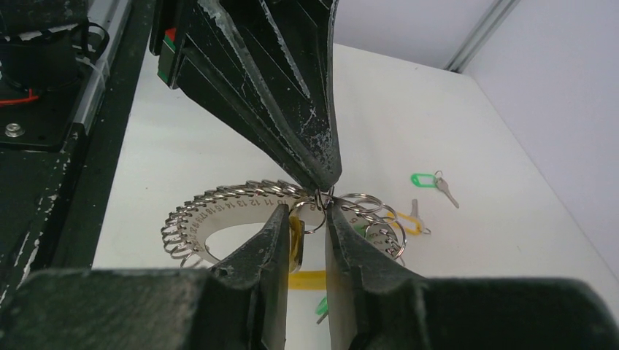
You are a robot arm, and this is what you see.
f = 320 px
For the fingers to line up with the green tag near <424, 180>, the hand should shift 6.8 inches right.
The gripper's remaining advance to be level with the green tag near <424, 180> is 8.2 inches.
